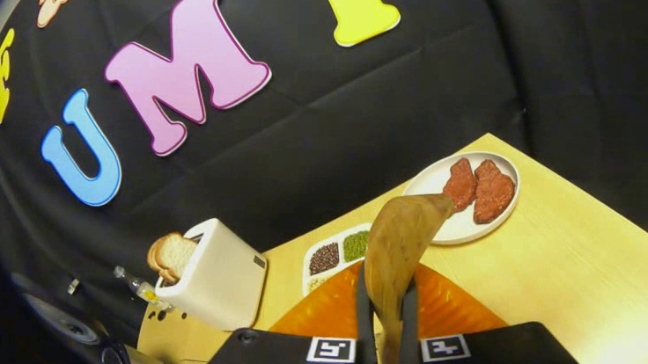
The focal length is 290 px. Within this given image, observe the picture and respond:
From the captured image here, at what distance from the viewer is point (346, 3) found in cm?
50.8

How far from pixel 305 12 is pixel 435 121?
0.44m

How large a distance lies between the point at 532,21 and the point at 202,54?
0.81 m

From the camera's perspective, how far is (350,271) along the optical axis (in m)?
0.13

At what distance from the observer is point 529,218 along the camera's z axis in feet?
1.05

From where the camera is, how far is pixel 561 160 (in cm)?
65.8

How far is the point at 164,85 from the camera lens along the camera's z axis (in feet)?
1.77

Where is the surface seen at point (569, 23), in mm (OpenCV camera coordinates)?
(557, -404, 360)

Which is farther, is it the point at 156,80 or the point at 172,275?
the point at 156,80

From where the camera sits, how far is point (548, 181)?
338 mm

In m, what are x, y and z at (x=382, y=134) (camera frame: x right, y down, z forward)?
(0.140, -0.130, 0.656)

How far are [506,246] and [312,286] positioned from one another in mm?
315

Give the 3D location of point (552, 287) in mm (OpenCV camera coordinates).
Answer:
(247, 159, 225)

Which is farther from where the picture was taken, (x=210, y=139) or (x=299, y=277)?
(x=210, y=139)

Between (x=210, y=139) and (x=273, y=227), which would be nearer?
(x=210, y=139)

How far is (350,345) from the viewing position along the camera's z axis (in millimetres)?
71

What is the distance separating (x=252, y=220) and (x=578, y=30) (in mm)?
978

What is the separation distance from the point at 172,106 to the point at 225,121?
0.14m

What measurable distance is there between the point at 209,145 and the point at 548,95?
2.967 ft

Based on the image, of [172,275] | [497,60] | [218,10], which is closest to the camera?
[172,275]

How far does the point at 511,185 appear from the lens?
1.148 ft

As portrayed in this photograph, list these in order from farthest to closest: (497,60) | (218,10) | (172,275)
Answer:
(497,60) > (218,10) > (172,275)

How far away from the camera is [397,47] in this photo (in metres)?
0.56
